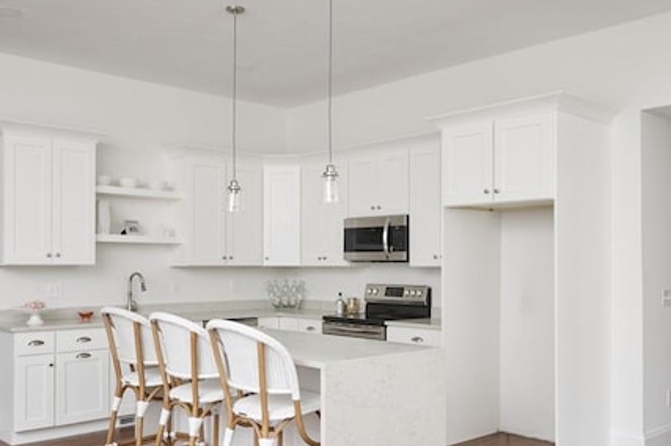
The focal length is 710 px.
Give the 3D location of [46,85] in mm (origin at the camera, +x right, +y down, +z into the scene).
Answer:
(-2322, -1101, 5721)

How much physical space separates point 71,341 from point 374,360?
2824 millimetres

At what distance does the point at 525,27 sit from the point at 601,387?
2.48m

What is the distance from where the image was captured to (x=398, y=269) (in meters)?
6.25

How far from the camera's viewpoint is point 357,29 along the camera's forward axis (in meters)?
5.03

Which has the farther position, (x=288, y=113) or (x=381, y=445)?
(x=288, y=113)

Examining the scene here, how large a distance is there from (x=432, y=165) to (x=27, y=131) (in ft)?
10.0

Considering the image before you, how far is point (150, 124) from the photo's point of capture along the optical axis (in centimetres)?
638

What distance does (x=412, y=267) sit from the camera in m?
6.12

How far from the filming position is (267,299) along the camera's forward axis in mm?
7137

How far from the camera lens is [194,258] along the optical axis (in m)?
6.25

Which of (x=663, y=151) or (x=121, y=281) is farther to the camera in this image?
(x=121, y=281)

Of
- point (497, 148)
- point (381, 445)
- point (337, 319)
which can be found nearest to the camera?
point (381, 445)

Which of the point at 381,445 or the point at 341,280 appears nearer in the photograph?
the point at 381,445

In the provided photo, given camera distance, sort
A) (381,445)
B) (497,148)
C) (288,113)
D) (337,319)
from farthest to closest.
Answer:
(288,113), (337,319), (497,148), (381,445)

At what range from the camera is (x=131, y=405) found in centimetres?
551

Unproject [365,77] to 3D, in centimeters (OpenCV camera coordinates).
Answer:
(26, -126, 632)

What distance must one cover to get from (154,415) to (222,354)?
1.69m

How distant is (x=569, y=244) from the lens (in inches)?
179

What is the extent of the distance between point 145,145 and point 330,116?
1.77 meters

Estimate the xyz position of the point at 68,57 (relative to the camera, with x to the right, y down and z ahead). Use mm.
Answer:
(-2093, -1295, 5600)

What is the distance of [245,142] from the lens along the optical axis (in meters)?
7.12

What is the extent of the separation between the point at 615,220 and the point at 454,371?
150 centimetres
